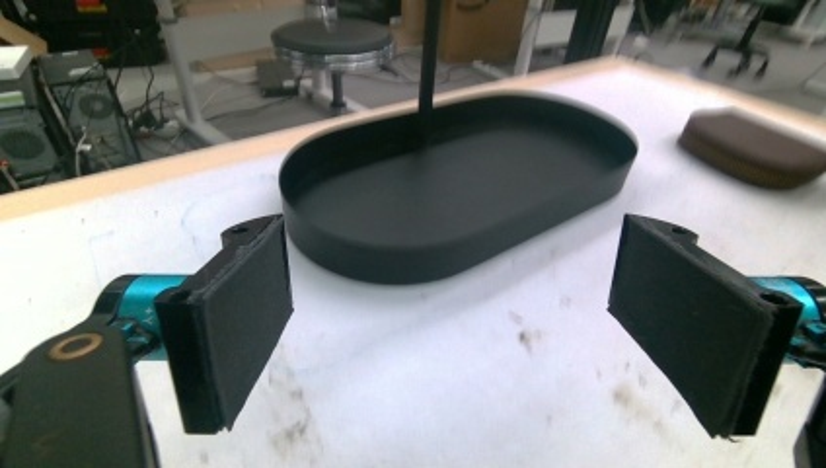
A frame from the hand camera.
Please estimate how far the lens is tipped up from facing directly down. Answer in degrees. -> 51°
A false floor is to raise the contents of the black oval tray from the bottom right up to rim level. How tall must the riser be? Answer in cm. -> 2.8 cm
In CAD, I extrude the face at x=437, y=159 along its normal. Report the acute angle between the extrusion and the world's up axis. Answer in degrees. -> 1°
